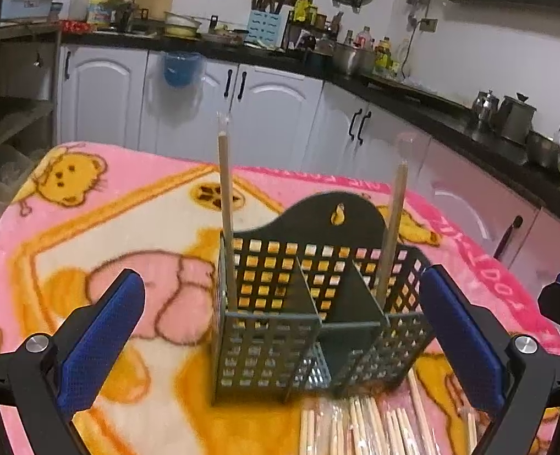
Prompt: Tell which is farther away: the surface at (357, 404) or the surface at (84, 358).
Response: The surface at (357, 404).

Prompt: Checking: how far is the surface at (378, 102) from my camera right now?
Response: 1050 millimetres.

Prompt: Is the camera more than 400 millimetres away from the surface at (234, 374)? Answer yes or no.
Response: No.

Prompt: How far apart are the surface at (213, 125) and the surface at (378, 102) in real space, point to point?
Response: 783 millimetres.

Prompt: what depth is the surface at (213, 125) at
Response: 1494 millimetres.

Prompt: Who's farther from the camera here, the surface at (151, 120) or the surface at (322, 263)?
Response: The surface at (151, 120).

Prompt: Now find how far the surface at (357, 404) is from the surface at (322, 263).
Response: 133 millimetres.

